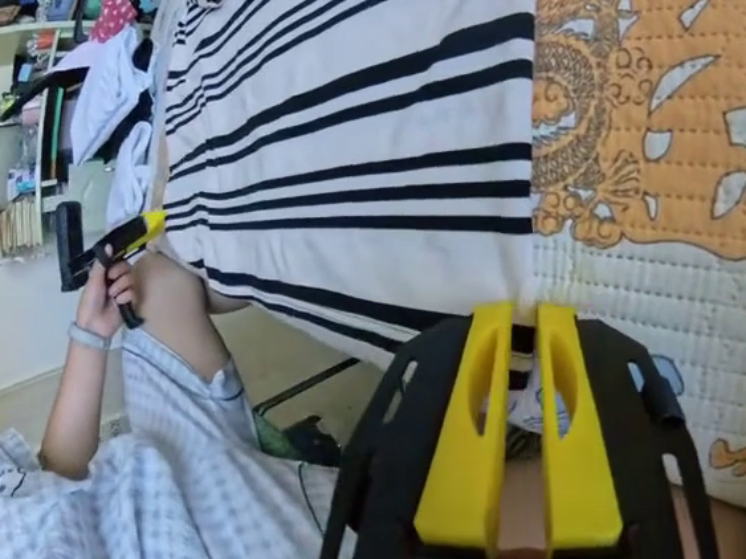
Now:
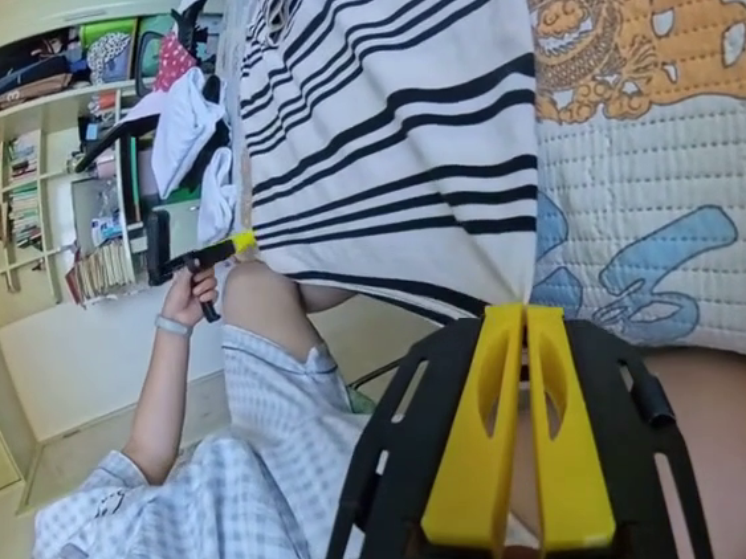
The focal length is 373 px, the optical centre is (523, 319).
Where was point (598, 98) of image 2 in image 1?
[566, 213]
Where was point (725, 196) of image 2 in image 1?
[679, 350]
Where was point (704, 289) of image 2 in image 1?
hidden
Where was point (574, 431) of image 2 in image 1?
moved
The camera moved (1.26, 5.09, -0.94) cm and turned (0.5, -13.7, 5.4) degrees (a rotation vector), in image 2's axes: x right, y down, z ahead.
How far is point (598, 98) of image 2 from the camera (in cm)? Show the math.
Same point in image 1: (566, 213)
Lens distortion: too large to triangulate
Estimated depth ≈ 14.0 cm
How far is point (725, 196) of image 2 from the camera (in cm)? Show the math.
Same point in image 1: (679, 350)
Lens distortion: too large to triangulate
Estimated depth ≈ 12.1 cm
